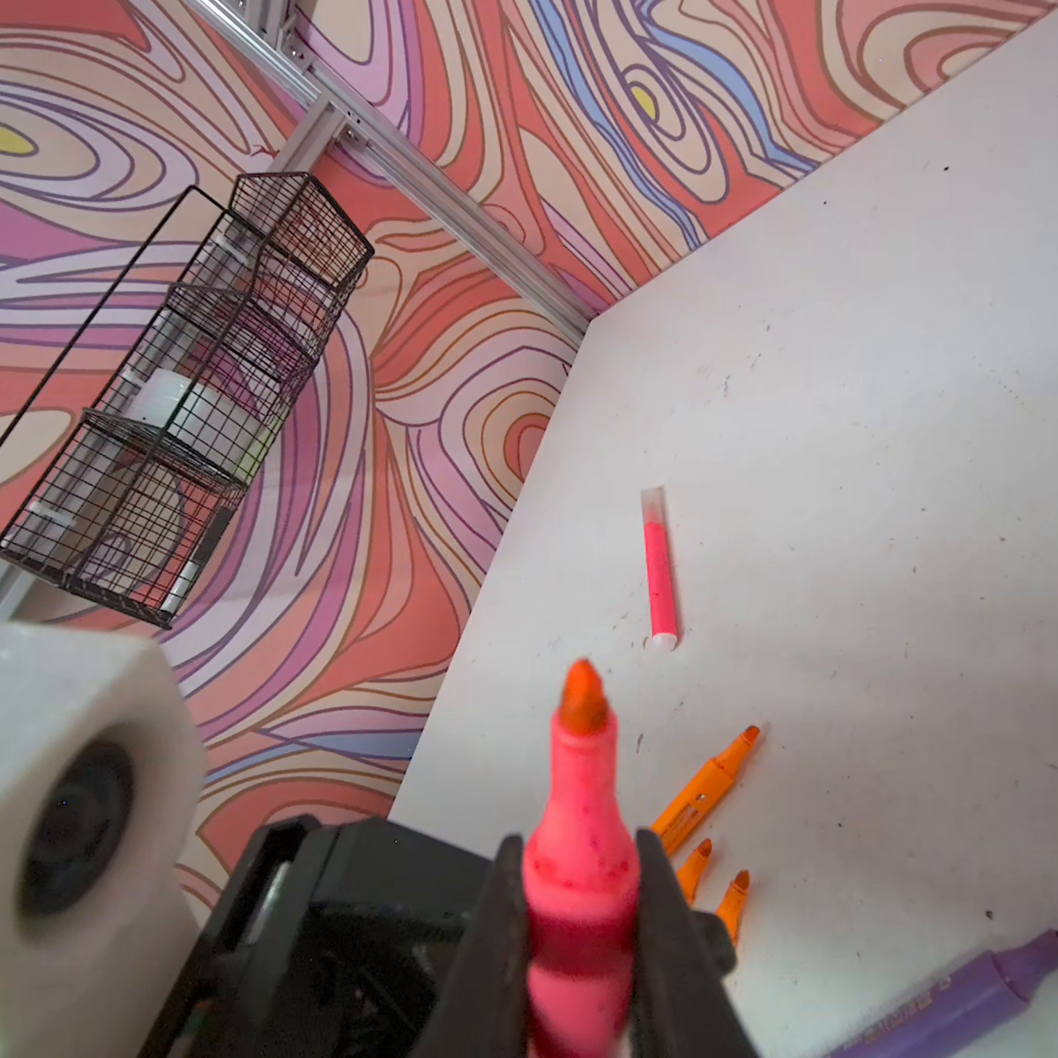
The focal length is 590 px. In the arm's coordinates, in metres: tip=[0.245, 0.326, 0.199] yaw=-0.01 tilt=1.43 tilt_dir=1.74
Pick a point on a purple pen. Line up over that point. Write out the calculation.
Purple pen: at (972, 1001)
Going straight down, the gripper lands at: (1052, 1051)
Error right in the image ≈ -0.012 m
Error up in the image ≈ 0.011 m
Image right, in the arm's axes = (cos(yaw), sin(yaw)) = (cos(-0.01), sin(-0.01)) = (1.000, -0.010)
Image up, in the arm's axes = (-sin(yaw), cos(yaw)) = (0.010, 1.000)
Move = error right · image right + error up · image up = -0.012 · (1.000, -0.010) + 0.011 · (0.010, 1.000) = (-0.012, 0.011) m
Goal = tip + move = (0.245, 0.326) + (-0.012, 0.011) = (0.233, 0.337) m
Length of the move = √((-0.012)² + 0.011²) = 0.016 m
Lined up to begin with (within 0.02 m)? 0.016 < 0.02, so yes
